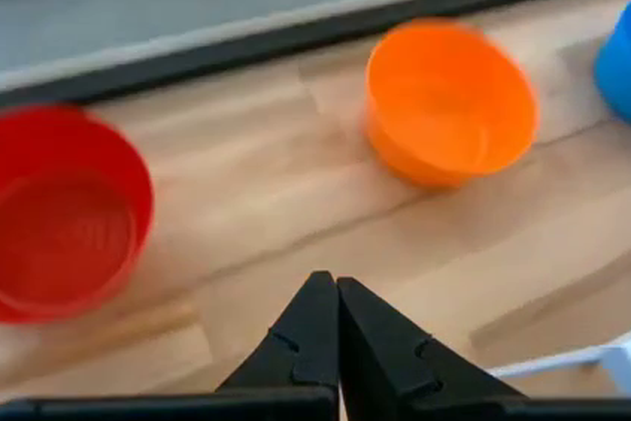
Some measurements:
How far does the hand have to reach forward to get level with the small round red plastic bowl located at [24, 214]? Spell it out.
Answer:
One hundred sixty-six millimetres
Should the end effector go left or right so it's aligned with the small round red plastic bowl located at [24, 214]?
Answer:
Left
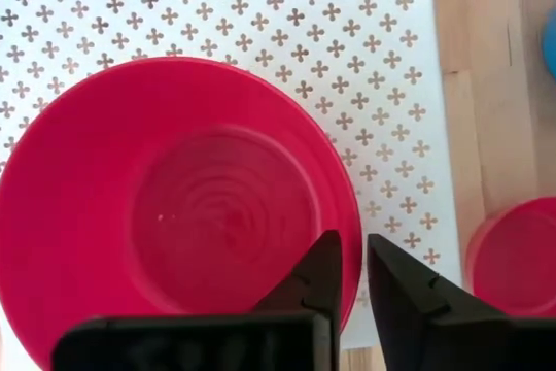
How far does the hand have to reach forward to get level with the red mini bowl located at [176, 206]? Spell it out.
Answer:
Thirty-six millimetres
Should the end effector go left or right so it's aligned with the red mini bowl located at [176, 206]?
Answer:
Left
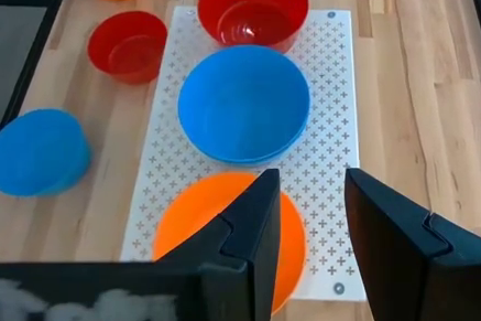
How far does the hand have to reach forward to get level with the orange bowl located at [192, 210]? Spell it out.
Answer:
One hundred sixty-two millimetres
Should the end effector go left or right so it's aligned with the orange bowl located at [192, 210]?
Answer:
Left
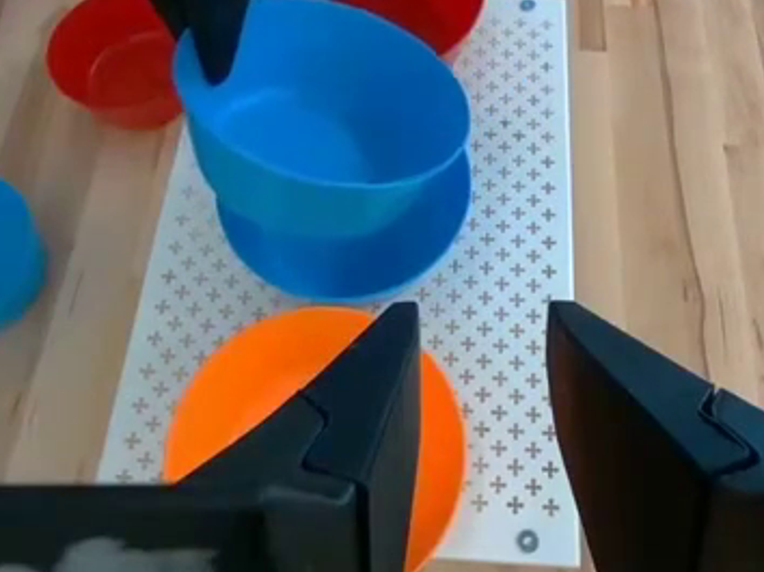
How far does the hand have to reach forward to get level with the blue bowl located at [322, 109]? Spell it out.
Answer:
Two hundred thirty-eight millimetres
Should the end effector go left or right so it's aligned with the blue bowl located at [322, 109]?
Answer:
Left
